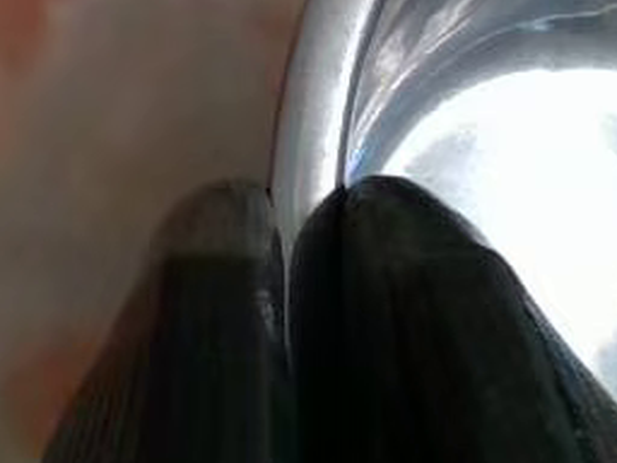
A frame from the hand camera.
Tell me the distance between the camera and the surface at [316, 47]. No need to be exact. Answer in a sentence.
Along the camera's viewing axis, the surface at [316, 47] is 10cm out.
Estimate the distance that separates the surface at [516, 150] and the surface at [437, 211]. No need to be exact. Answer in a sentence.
Taking depth into account, the surface at [516, 150] and the surface at [437, 211] are 8cm apart.
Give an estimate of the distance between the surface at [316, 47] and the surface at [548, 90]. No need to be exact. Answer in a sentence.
A string stretched from the surface at [316, 47] to the surface at [548, 90] would measure 8cm.
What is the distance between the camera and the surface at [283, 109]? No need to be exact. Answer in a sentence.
The surface at [283, 109] appears at a camera distance of 10cm.
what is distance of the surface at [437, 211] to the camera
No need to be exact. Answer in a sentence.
From where the picture was taken, the surface at [437, 211] is about 9cm away.
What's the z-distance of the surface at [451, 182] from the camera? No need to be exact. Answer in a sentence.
Measured from the camera, the surface at [451, 182] is 16cm away.
